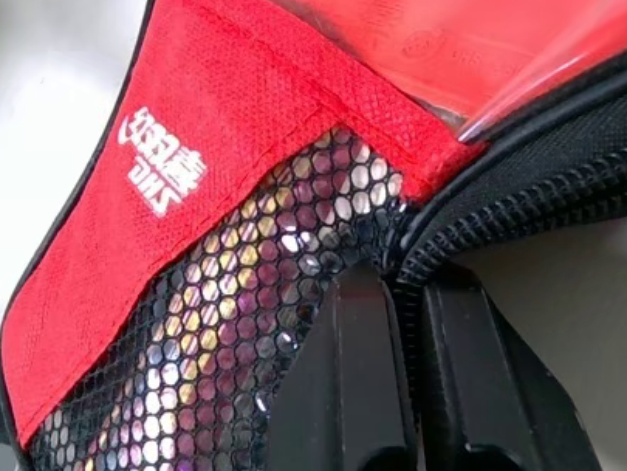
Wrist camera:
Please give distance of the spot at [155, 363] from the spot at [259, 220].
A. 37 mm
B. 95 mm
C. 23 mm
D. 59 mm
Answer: A
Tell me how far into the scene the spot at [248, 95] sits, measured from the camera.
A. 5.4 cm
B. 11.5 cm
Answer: B
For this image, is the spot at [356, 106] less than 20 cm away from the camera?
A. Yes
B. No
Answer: A
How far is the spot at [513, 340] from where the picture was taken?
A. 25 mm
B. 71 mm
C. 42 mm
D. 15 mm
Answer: B
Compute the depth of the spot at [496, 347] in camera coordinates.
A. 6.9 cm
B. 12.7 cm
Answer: A
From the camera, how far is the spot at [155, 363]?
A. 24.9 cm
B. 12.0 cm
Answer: B
